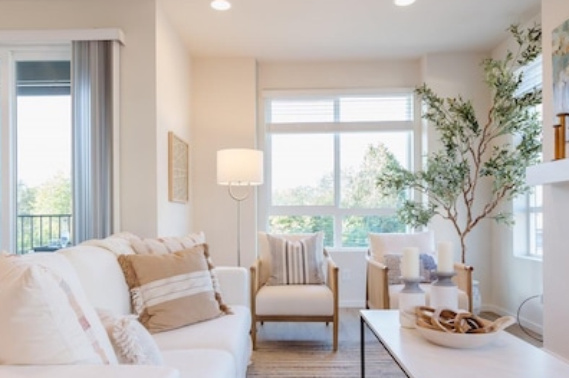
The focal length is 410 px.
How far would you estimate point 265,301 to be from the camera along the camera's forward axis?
3.07 metres

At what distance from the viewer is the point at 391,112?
4804mm

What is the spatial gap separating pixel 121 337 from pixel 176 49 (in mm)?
3204

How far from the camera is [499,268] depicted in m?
4.25

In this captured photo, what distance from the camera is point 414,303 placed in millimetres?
2080

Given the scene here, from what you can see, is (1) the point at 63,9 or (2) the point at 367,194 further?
(2) the point at 367,194

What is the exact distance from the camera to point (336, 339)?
307cm

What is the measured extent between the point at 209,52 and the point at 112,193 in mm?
2007

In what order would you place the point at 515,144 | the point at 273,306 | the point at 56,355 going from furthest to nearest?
the point at 515,144
the point at 273,306
the point at 56,355

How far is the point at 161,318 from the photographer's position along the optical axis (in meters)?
2.06

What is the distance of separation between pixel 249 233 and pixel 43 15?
2.68 meters

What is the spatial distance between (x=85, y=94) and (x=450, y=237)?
3.74m

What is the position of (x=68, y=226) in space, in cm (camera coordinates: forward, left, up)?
(328, 176, -31)

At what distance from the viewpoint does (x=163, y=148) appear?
346 cm

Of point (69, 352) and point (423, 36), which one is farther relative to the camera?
point (423, 36)

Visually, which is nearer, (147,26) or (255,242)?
(147,26)

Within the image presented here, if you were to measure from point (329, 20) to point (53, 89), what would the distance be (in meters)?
2.40

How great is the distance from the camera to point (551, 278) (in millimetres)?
2848

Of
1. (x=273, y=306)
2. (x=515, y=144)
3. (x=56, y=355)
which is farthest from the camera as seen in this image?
(x=515, y=144)

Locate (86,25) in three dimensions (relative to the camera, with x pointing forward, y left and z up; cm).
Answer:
(329, 156, 128)

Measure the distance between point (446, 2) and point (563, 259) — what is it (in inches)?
84.8

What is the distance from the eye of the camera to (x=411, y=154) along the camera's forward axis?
15.7ft

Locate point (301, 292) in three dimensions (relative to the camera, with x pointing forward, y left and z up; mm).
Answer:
(3113, -125, -805)
